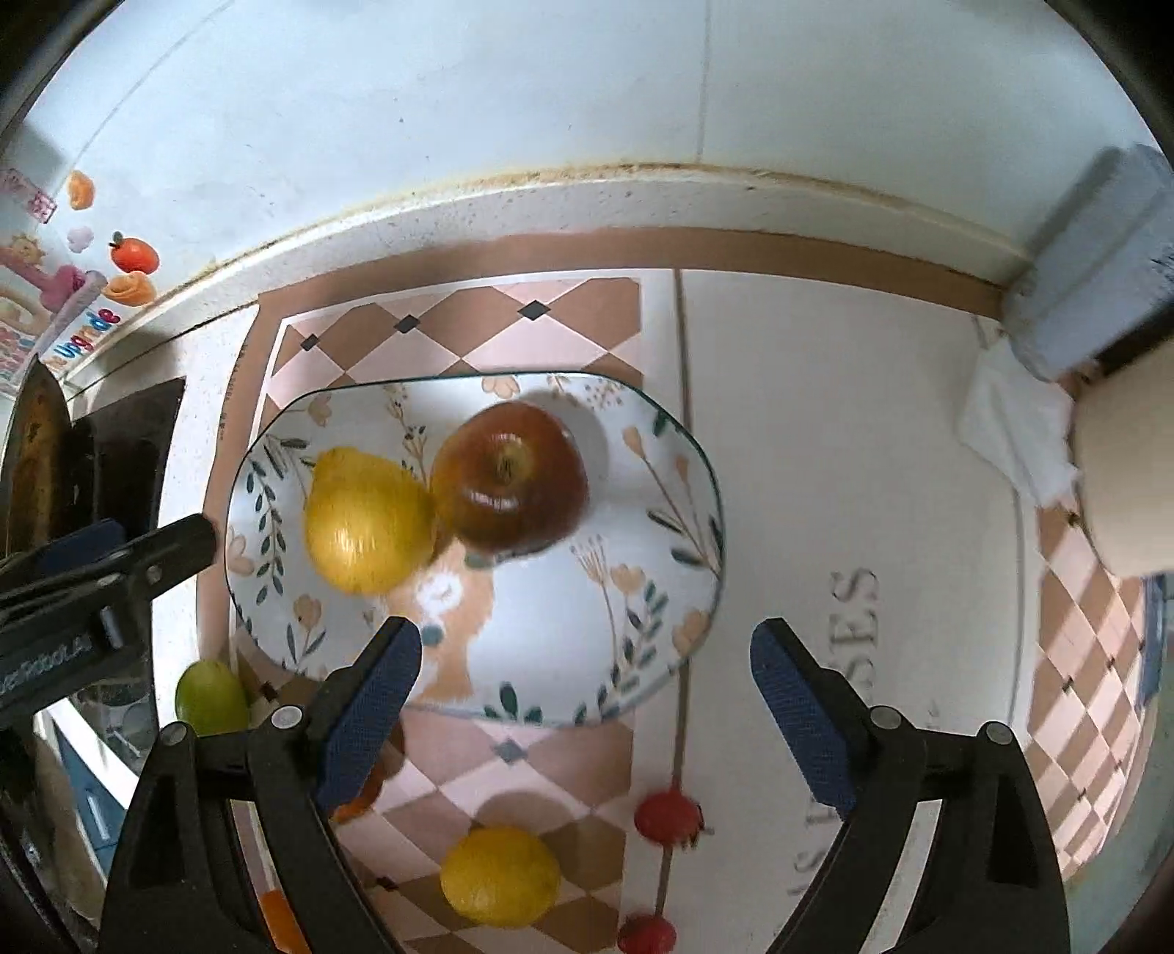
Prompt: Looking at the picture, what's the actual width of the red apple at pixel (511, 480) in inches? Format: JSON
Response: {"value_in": 2}

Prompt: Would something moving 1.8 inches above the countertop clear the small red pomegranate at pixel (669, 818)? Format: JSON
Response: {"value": true}

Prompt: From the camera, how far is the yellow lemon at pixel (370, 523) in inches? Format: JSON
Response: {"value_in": 7}

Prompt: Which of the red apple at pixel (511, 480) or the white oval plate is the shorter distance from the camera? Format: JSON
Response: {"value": "red apple"}

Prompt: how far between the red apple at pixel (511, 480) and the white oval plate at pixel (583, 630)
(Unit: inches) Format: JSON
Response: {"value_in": 3}

